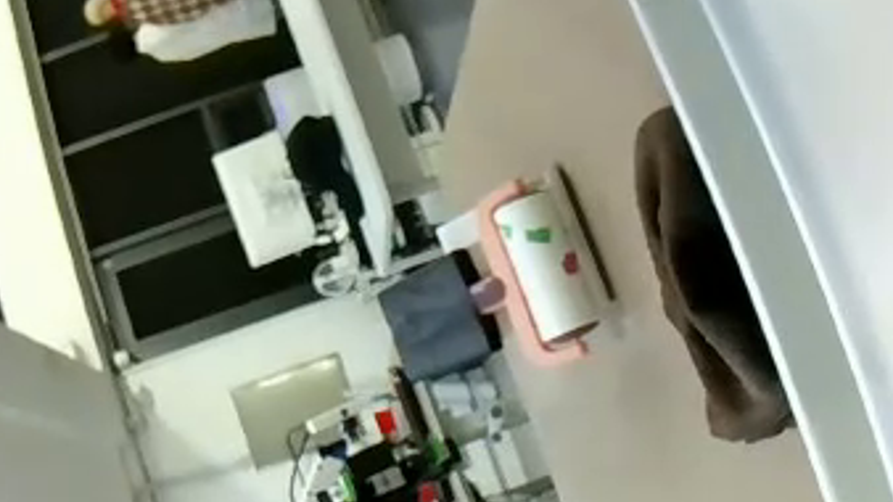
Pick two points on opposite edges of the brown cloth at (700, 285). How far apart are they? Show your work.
True size ≈ 17.2 cm
Edges: (642, 129), (759, 440)
Size in the image = √((759 − 642)² + (440 − 129)²) = 332 px
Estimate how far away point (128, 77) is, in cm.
611.2
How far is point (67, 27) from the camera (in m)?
6.08
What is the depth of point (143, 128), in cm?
611.9
